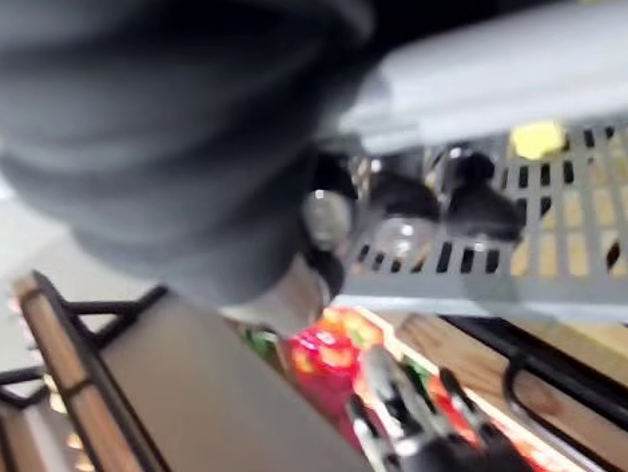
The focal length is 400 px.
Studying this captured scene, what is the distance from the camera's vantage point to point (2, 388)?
1.266 meters

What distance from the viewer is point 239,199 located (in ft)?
0.213

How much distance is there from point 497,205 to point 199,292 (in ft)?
0.257

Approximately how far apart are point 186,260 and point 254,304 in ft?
0.065

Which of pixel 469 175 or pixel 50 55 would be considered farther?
pixel 469 175

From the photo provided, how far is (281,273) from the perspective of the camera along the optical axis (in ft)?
0.268

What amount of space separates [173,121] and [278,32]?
1.8cm

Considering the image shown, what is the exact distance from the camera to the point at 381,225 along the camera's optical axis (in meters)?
0.104

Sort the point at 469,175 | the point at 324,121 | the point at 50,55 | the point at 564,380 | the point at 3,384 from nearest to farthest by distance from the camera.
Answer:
the point at 50,55, the point at 324,121, the point at 469,175, the point at 564,380, the point at 3,384

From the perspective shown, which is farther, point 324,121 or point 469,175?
point 469,175

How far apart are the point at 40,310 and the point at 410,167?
3.726ft

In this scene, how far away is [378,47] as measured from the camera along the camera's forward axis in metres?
0.067

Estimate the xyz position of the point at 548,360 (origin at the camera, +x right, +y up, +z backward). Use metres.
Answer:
(0.311, -0.165, -0.520)

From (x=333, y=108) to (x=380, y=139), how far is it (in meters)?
0.011

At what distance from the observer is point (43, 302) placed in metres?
1.008

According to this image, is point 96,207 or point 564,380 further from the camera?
point 564,380

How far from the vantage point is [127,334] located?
117.4 cm

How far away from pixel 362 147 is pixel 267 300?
0.121ft

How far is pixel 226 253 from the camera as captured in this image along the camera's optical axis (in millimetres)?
71

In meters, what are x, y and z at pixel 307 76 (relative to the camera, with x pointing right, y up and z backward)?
(-0.001, 0.024, -0.063)

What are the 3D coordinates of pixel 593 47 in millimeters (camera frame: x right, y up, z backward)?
(35, 23, -49)

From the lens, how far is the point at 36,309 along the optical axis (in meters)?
0.991

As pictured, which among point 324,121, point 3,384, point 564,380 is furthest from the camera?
point 3,384
